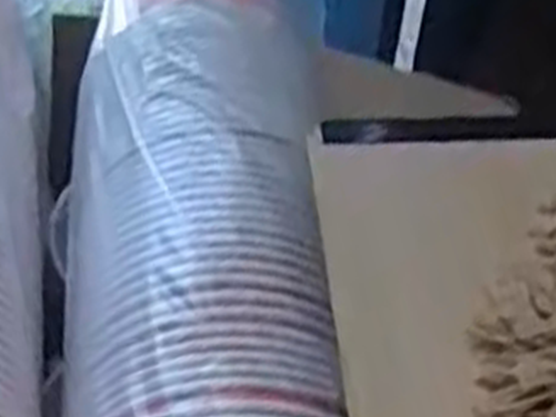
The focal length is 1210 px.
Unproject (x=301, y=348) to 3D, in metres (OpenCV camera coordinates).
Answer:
(0.012, 0.070, 0.606)

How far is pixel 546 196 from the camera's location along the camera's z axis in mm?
635

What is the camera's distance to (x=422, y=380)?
21.72 inches

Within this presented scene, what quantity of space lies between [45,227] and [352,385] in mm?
332

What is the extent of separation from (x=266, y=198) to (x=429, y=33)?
837 mm

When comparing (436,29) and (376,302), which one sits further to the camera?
(436,29)

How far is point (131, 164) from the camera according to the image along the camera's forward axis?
28.30 inches

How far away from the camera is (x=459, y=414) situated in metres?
0.533

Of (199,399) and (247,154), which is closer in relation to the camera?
(199,399)

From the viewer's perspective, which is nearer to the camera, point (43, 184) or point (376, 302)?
point (376, 302)

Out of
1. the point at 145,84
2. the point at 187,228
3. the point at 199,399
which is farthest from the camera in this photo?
the point at 145,84

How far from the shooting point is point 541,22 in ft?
5.006

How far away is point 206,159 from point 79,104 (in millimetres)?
171

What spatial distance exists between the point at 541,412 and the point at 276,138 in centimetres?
26.2

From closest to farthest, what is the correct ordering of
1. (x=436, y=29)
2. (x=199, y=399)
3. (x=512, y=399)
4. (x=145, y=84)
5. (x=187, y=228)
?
(x=512, y=399) → (x=199, y=399) → (x=187, y=228) → (x=145, y=84) → (x=436, y=29)

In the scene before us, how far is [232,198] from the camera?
0.687 m

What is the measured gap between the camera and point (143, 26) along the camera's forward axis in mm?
830

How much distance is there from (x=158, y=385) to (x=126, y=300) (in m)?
0.066

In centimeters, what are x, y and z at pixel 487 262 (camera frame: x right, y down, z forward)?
(10.4, 2.7, 61.2)

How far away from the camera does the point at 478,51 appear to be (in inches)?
59.92

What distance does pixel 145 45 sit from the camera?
0.794 metres

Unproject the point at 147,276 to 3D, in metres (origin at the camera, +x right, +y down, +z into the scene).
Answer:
(-0.070, 0.037, 0.648)

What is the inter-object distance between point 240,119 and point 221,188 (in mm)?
51
